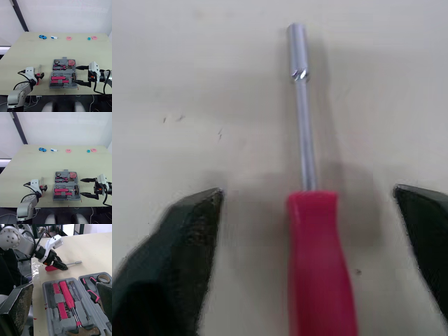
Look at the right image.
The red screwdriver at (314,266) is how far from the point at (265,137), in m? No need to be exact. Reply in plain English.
Straight-line distance, the point at (265,137) to the red screwdriver at (314,266): 0.06 m.

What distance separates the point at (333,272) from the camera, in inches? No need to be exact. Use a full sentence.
The estimated depth of the point at (333,272) from the camera is 3 in.

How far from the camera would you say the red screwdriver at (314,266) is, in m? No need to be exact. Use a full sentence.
Looking through the camera, the red screwdriver at (314,266) is about 0.08 m away.

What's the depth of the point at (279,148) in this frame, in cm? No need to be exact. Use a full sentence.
The z-distance from the camera to the point at (279,148) is 12 cm.

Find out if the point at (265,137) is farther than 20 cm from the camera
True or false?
False.

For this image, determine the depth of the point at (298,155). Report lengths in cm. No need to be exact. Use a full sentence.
The distance between the lens and the point at (298,155) is 12 cm.

